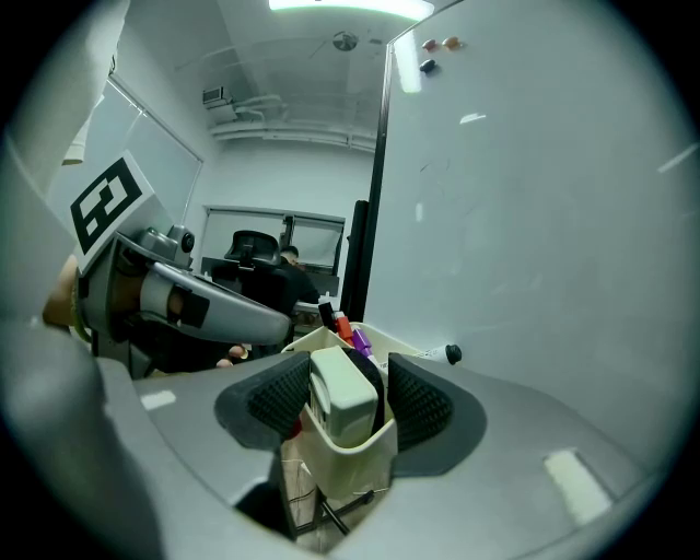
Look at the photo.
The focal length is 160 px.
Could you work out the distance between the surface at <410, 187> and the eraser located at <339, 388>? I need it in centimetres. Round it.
19
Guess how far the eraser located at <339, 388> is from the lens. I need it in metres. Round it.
0.07
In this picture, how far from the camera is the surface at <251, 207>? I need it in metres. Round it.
2.01
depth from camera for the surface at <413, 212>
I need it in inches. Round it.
6
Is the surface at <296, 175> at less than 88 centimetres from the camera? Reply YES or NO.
NO.
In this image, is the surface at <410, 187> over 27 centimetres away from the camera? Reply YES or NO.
NO.
